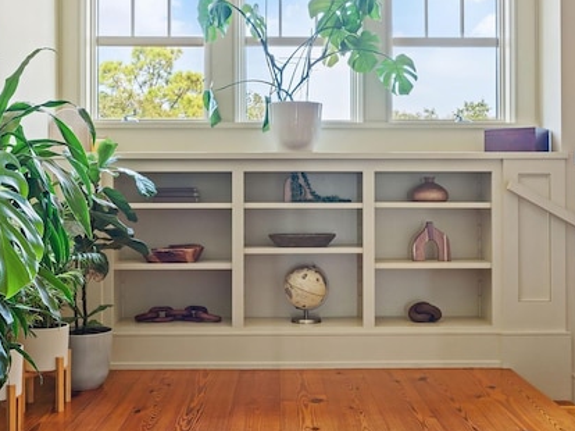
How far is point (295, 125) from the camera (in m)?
3.527
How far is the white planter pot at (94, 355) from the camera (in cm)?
296.3
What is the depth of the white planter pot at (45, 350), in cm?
259.4
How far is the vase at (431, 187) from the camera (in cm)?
360.0
